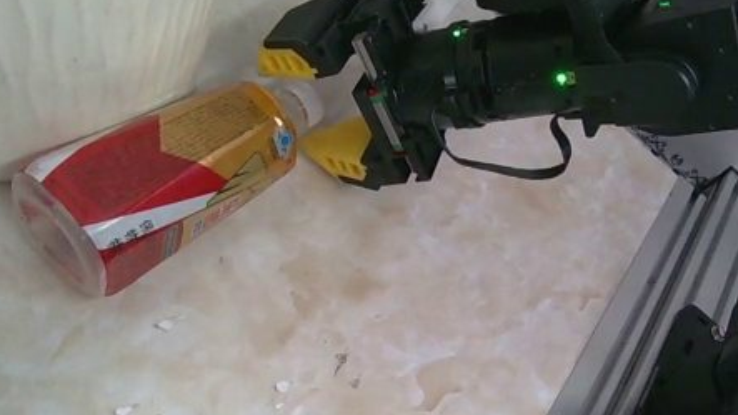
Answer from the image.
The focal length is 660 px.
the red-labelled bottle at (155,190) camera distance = 13 in
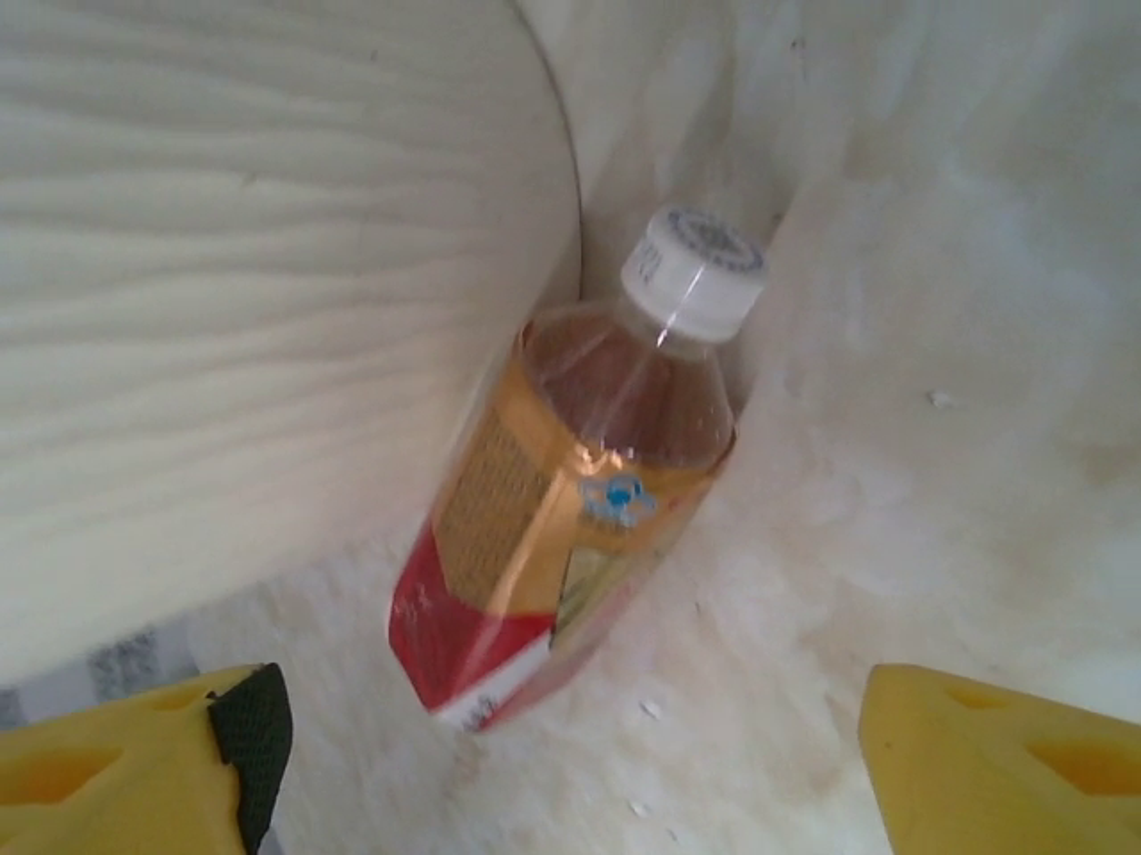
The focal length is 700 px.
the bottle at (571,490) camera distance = 7 in
